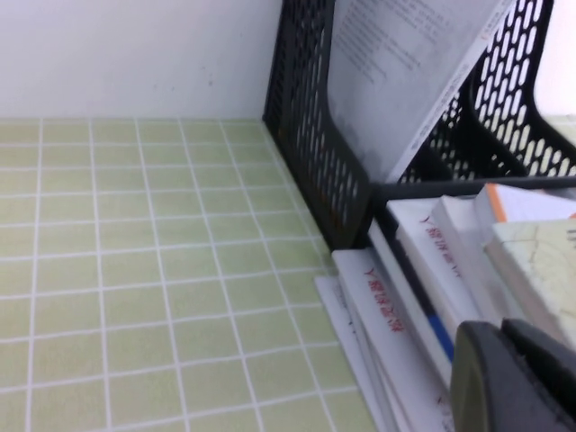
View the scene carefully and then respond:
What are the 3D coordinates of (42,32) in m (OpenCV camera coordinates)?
(-0.247, -0.188, 0.551)

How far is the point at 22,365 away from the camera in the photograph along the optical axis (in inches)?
14.90

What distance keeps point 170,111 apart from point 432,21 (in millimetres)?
335

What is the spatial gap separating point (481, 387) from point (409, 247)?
34.5 cm

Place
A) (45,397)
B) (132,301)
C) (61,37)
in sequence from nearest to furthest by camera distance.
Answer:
1. (45,397)
2. (132,301)
3. (61,37)

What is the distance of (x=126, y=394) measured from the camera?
0.377 metres

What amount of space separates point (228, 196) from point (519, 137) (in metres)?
0.335

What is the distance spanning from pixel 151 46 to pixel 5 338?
0.344 meters

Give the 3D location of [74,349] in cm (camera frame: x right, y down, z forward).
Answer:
(-15.5, 9.3, 39.6)

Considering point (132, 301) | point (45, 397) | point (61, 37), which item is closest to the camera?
point (45, 397)

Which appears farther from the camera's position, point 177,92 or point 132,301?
point 177,92

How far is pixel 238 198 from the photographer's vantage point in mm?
564

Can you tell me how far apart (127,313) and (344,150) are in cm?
23.1

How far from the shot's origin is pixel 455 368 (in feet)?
0.381

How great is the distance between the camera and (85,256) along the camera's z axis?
46.5cm

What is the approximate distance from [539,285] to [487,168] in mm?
272

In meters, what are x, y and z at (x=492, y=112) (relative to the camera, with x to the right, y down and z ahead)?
(0.237, -0.127, 0.645)

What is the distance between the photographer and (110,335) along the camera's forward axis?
0.410 meters

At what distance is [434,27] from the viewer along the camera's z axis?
43.8 centimetres

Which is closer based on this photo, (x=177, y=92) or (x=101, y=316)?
(x=101, y=316)

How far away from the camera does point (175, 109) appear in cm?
65.5

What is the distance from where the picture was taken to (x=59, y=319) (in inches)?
16.25

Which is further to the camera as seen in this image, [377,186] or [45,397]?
[377,186]
